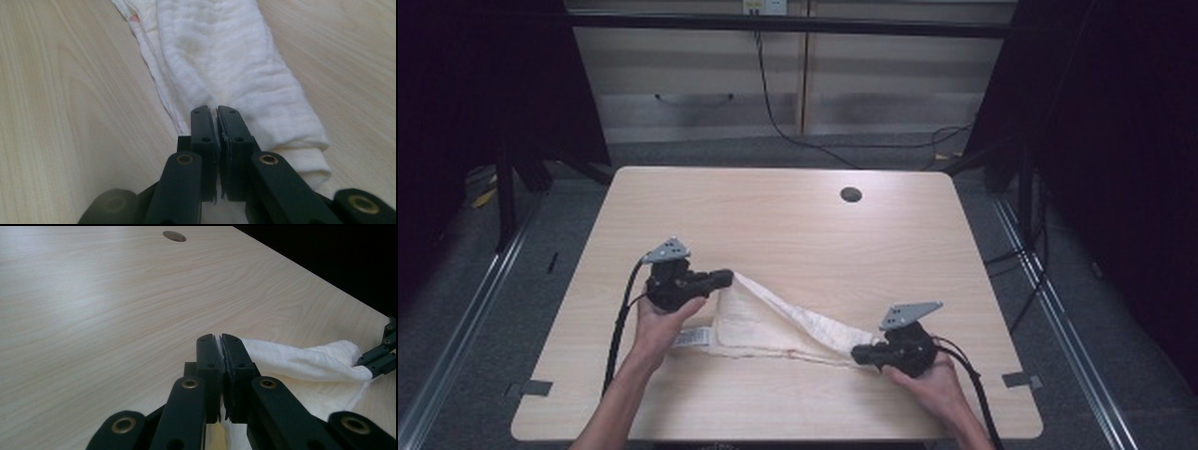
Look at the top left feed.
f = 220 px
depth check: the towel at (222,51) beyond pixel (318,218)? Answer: yes
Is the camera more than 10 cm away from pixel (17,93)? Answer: yes
